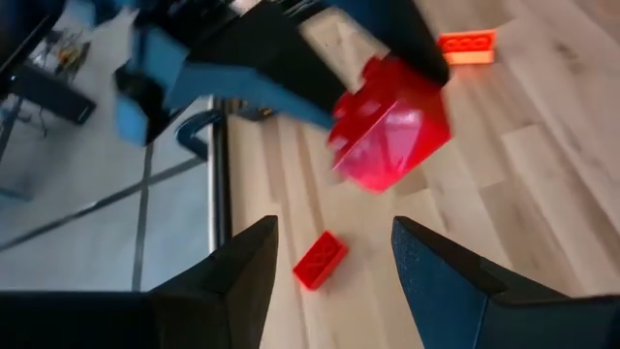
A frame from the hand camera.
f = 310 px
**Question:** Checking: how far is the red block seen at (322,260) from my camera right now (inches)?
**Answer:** 14.2in

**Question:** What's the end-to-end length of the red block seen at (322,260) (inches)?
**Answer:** 2.5in

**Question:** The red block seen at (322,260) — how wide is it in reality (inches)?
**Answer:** 1.4in

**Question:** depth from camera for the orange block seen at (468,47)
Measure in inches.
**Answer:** 14.7in

